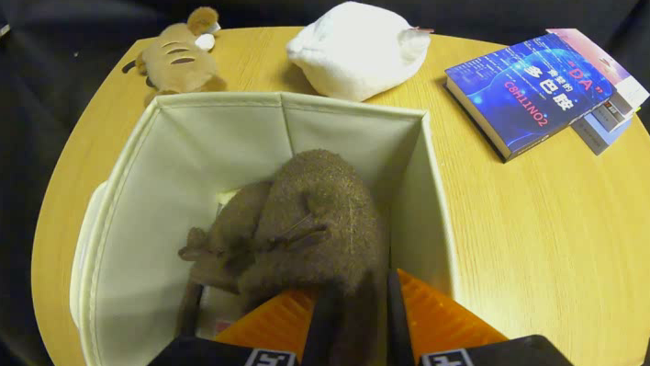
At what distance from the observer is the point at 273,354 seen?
72 millimetres

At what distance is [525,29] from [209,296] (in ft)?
2.762

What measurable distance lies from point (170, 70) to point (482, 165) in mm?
455

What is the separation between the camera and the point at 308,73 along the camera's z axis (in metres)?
0.352

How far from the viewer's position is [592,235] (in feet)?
0.929

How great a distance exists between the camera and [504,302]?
26.4 cm

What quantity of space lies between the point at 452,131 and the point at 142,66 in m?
0.538

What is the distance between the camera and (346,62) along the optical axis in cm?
31.1

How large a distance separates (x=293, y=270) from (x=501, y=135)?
32.1 cm

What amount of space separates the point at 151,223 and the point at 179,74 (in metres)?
0.284

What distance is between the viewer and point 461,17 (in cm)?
50.7

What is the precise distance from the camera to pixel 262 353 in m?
0.073

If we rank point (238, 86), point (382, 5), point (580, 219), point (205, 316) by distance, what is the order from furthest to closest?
point (382, 5), point (238, 86), point (580, 219), point (205, 316)

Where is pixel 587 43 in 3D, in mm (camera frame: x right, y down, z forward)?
(536, -323, 379)

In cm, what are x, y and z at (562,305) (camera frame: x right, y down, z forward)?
(27.1, 18.2, 24.8)

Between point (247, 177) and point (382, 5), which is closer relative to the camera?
point (247, 177)

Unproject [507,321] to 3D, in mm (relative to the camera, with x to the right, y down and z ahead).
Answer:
(188, 182, 253)

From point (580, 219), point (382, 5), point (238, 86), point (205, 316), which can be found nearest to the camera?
point (205, 316)

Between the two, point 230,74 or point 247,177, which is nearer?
point 247,177

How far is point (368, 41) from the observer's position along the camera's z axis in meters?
0.303

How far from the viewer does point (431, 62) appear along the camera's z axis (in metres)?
0.446

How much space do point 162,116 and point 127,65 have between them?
46.8 cm

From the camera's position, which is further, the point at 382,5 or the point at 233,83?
the point at 382,5
